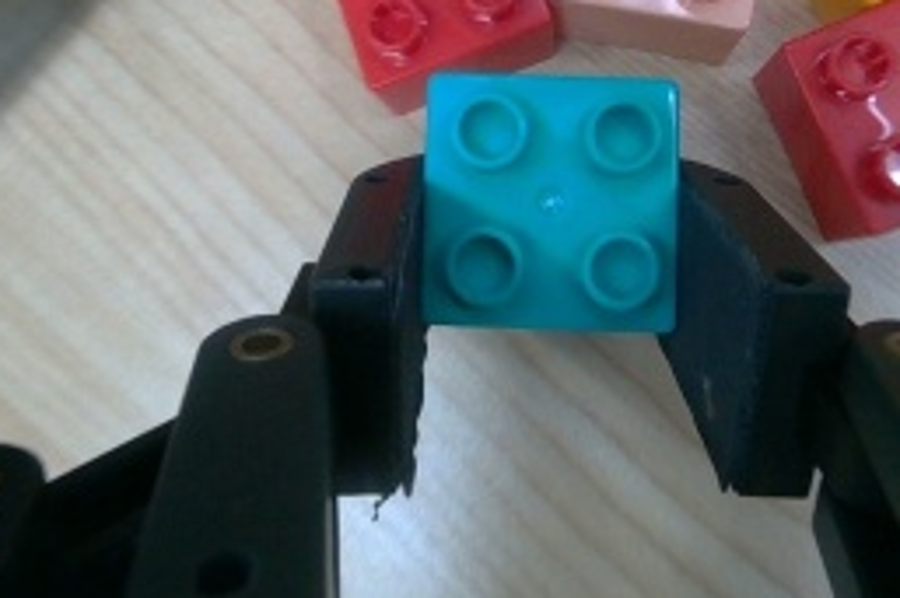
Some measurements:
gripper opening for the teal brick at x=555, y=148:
3.1 centimeters
